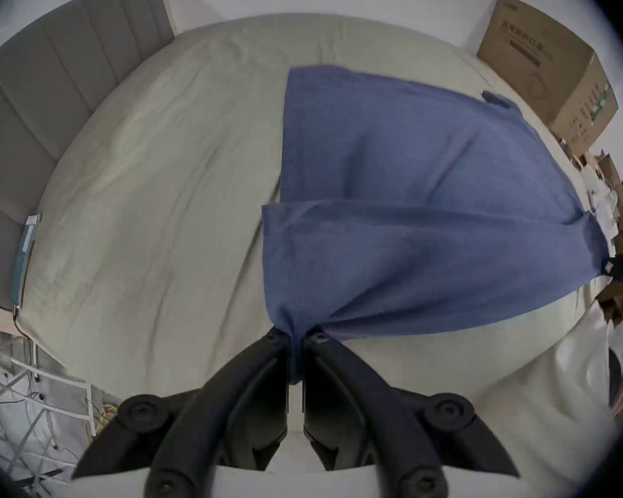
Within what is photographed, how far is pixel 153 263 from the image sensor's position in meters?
0.14

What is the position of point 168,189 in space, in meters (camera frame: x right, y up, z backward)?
(-0.135, 0.056, -0.168)

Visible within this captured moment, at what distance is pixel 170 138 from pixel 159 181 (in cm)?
7.2

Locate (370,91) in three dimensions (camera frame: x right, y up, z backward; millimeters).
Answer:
(87, 218, -238)

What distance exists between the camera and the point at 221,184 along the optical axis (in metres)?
0.17

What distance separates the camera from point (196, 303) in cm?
13.3

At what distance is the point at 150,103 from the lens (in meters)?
0.23

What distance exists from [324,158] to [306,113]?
0.249 feet

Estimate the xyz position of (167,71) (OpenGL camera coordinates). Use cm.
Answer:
(-30.7, 38.7, -28.2)

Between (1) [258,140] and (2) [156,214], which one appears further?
(1) [258,140]

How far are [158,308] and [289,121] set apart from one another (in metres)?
0.22

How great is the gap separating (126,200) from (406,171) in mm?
290

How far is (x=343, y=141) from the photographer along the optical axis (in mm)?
200

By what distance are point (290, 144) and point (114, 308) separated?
0.730ft

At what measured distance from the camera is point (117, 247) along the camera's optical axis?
0.14m

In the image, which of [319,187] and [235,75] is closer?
[319,187]

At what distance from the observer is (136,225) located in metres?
0.15

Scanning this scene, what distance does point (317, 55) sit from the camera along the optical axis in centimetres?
29.4

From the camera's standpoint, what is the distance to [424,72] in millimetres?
309

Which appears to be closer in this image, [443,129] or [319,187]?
[319,187]

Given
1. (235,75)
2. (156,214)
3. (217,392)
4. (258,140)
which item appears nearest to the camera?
(217,392)

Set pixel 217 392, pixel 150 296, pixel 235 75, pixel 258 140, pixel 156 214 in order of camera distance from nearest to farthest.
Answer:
pixel 217 392 < pixel 150 296 < pixel 156 214 < pixel 258 140 < pixel 235 75

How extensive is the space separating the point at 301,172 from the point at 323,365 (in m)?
0.15
